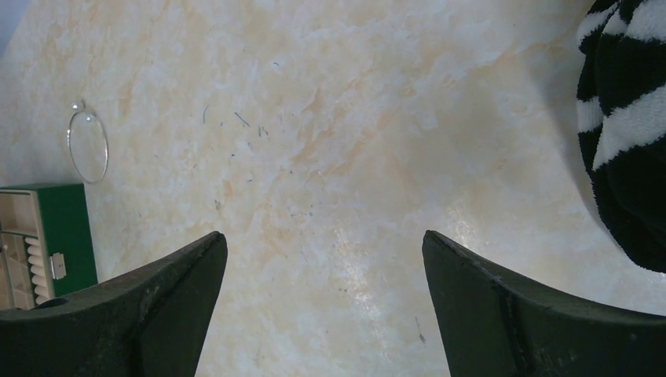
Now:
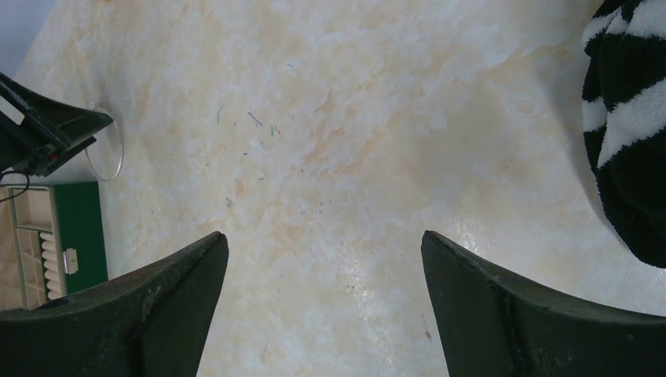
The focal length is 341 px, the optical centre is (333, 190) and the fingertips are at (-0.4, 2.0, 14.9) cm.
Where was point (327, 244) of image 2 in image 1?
[319, 247]
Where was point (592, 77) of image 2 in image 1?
[587, 76]
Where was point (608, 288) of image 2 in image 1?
[603, 290]
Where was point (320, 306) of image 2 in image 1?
[313, 309]
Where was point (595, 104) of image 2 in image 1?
[590, 103]
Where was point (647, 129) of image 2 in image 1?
[646, 136]
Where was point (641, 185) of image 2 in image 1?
[638, 192]
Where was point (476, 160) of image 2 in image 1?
[468, 161]
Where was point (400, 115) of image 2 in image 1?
[390, 115]
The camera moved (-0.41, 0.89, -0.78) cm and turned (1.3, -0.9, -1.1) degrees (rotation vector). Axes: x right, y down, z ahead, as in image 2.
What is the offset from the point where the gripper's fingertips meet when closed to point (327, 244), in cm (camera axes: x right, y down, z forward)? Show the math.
In image 1: (319, 247)
Lens distortion: small
With the camera's turn undone = (319, 247) rotated by (-1.3, 0.9, 1.1) degrees = (323, 255)
Parallax in y = 255 - 244 = 11 px
Pixels from centre = 255 - 190 = 65 px
Depth = (focal length · move down - pixels from centre · move ahead) / parallax = (341 · 0.89 - 65 · (-0.78)) / 11 = (303.49 - (-50.7)) / 11 = 354.19 / 11 = 32.2 cm
Right of the camera = (x - centre x) · depth / focal length = (327 - 333) · 32.2 / 341 = -0.6 cm
Down from the camera = (y - centre y) · depth / focal length = (244 - 190) · 32.2 / 341 = 5.1 cm
Offset = (right, down, depth) - fingertips = (-0.6, 5.1, 32.2) - (-0.4, 2.0, 14.9) = (-0.2, 3.1, 17.3) cm
Between the fingers? no
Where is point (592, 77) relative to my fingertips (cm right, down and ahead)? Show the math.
In image 1: (587, 76)
Lens distortion: small
With the camera's turn undone = (587, 76) rotated by (-1.3, 0.9, 1.1) degrees = (596, 88)
Parallax in y = 88 - 77 = 11 px
Pixels from centre = 88 - 190 = -102 px
Depth = (focal length · move down - pixels from centre · move ahead) / parallax = (341 · 0.89 - (-102) · (-0.78)) / 11 = (303.49 - 79.56) / 11 = 223.93 / 11 = 20.4 cm
Right of the camera ≈ 15.8 cm
Down from the camera ≈ -6.9 cm
Offset = (right, down, depth) - fingertips = (15.8, -6.9, 20.4) - (-0.4, 2.0, 14.9) = (16.2, -8.9, 5.5) cm
Between the fingers? no
